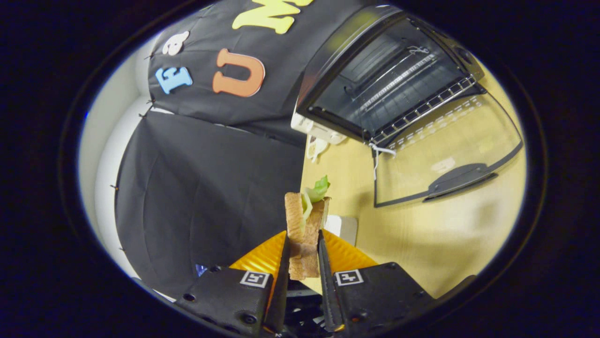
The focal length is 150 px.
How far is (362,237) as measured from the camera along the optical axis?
0.828 ft

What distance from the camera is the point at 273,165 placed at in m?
0.932

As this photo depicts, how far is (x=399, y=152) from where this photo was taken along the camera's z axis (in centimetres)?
22.5

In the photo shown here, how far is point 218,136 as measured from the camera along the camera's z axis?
81.0cm

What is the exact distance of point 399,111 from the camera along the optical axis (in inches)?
8.17

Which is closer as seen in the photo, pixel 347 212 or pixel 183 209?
pixel 347 212

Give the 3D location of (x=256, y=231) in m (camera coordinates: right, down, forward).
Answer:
(-0.280, 0.378, 0.811)

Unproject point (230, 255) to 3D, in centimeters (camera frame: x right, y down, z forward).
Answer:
(-43.1, 53.6, 70.8)

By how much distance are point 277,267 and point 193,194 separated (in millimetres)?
859

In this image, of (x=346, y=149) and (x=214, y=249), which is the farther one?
(x=214, y=249)

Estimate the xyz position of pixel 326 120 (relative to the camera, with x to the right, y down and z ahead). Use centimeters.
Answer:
(3.6, -10.0, 22.8)

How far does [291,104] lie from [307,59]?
0.290m

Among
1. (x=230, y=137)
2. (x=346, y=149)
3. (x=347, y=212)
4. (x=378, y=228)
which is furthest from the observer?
(x=230, y=137)

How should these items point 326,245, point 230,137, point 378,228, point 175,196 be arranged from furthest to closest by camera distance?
point 230,137 > point 175,196 > point 378,228 > point 326,245

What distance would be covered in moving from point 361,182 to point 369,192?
3.6 cm

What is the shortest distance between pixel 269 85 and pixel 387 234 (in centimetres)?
78.4

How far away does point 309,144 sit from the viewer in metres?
0.621

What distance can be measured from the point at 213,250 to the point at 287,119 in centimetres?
96.7

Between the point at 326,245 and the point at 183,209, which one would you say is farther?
the point at 183,209

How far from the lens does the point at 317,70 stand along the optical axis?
0.166m

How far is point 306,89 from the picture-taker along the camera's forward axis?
7.27 inches

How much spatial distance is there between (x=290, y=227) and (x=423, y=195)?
179mm

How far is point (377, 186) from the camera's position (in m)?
0.258
